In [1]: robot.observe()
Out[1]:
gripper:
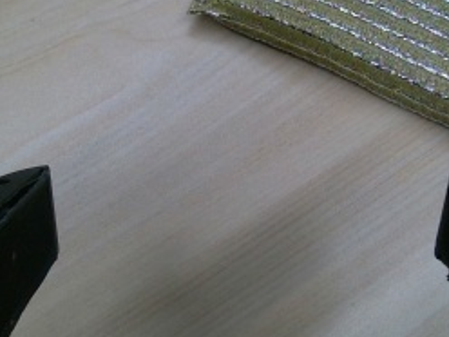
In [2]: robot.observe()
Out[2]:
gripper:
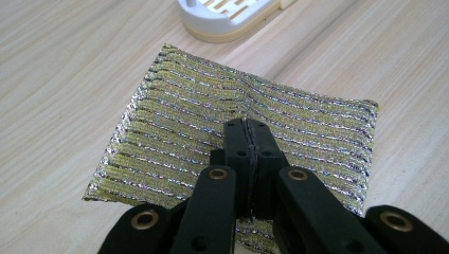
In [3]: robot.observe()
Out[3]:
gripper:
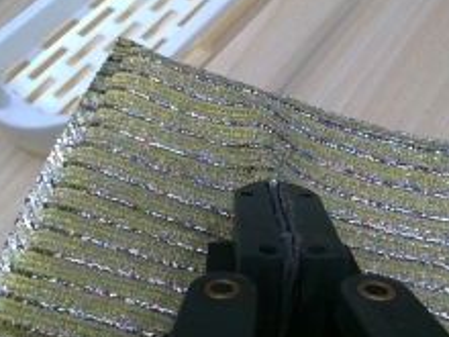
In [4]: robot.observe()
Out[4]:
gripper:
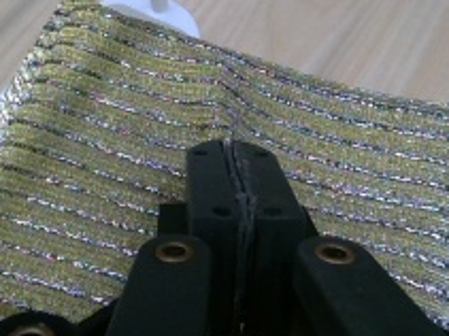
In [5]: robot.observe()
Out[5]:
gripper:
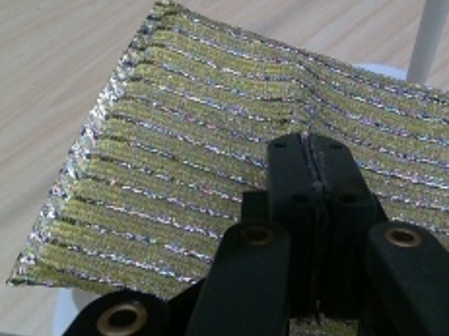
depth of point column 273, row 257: 0.069 m.
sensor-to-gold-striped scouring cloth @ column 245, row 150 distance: 0.131 m.
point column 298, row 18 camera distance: 0.220 m.
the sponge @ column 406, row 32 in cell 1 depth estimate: 0.145 m.
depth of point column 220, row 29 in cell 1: 0.152 m.
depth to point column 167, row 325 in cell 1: 0.128 m.
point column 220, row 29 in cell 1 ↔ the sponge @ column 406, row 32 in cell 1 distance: 0.069 m.
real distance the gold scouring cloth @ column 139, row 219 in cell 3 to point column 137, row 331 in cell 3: 0.031 m.
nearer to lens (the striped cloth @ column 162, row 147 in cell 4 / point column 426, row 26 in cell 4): The striped cloth @ column 162, row 147 in cell 4.
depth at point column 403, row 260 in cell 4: 0.133 m.
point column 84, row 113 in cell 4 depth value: 0.139 m.
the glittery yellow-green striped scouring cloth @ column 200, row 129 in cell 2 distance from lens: 0.142 m.
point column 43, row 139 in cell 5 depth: 0.219 m.
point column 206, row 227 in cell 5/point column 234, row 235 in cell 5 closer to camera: Point column 234, row 235 in cell 5.
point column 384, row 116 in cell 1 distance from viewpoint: 0.147 m.
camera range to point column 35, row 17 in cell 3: 0.206 m.
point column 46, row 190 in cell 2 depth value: 0.163 m.
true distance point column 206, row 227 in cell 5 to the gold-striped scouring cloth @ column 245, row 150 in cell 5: 0.028 m.
